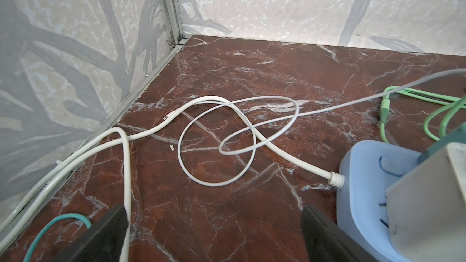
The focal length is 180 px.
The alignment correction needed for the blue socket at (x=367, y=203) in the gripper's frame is 0.120 m right and 0.032 m down.
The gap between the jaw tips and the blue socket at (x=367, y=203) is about 0.128 m.
